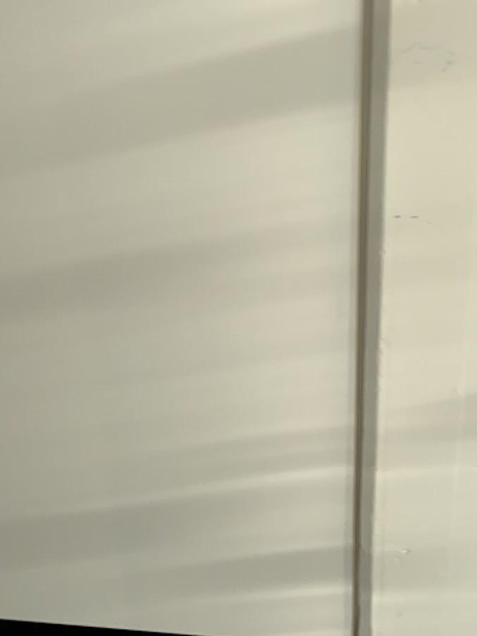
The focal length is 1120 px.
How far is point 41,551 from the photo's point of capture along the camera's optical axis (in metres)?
1.80

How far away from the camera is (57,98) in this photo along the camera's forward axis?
1402 mm

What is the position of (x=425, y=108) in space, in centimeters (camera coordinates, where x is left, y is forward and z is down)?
(-21, 127, -24)

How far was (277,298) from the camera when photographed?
1.49 metres

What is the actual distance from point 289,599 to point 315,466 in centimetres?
27

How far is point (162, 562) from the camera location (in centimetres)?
177

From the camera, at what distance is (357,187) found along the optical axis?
139 centimetres

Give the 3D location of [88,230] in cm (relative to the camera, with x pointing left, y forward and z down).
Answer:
(20, 149, -11)

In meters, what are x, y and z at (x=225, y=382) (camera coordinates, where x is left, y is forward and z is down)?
(0.02, 1.57, 0.09)

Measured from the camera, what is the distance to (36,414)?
5.45 feet

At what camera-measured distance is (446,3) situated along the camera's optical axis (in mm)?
1212

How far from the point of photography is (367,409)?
1.52 meters

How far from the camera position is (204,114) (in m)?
1.38
